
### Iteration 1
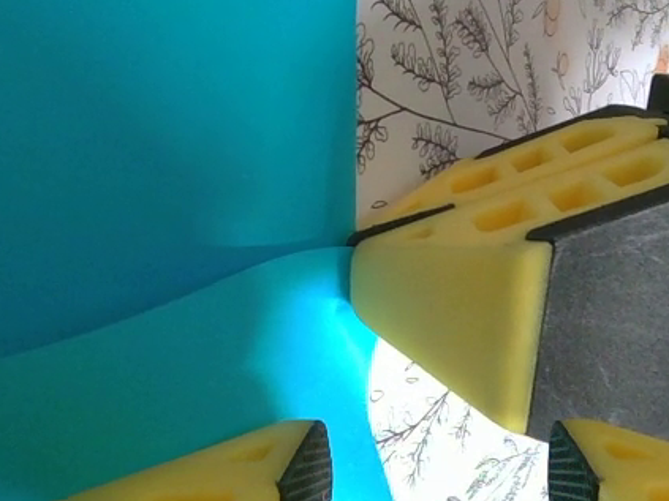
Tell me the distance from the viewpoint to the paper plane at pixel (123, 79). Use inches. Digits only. 3.2
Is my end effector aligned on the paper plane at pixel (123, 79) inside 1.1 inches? No

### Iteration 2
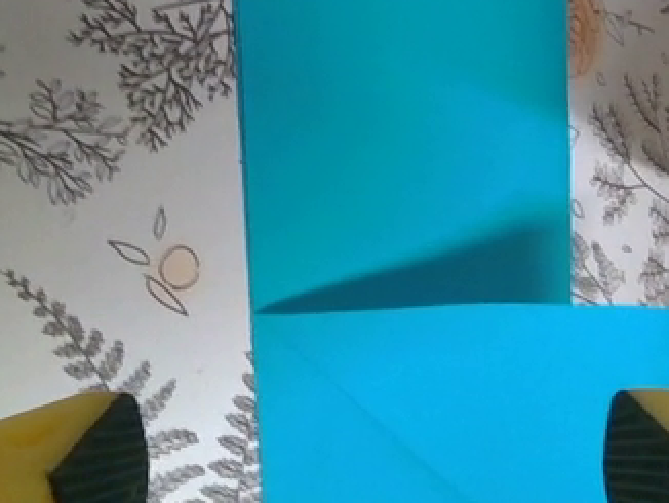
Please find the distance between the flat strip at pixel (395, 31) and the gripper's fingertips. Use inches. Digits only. 3.6
